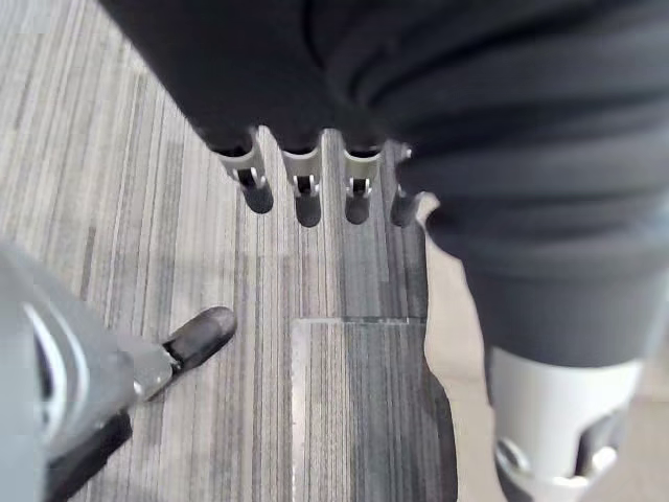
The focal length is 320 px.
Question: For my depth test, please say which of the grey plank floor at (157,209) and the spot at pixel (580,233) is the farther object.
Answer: the grey plank floor at (157,209)

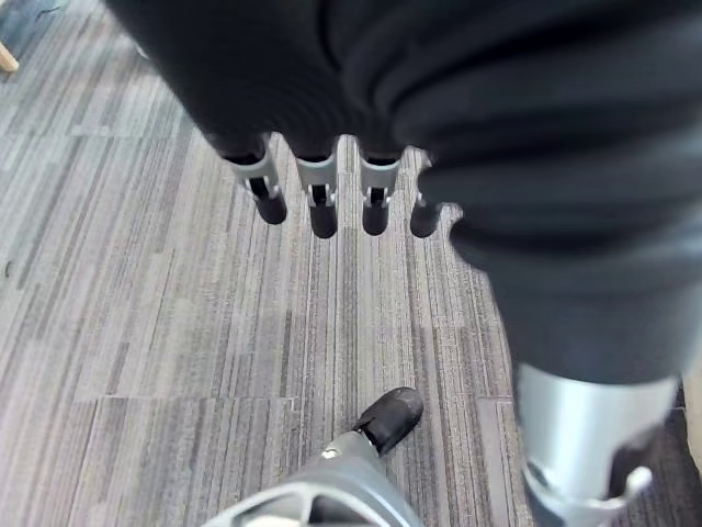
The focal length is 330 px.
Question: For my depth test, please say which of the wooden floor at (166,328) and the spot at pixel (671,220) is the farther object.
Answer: the wooden floor at (166,328)

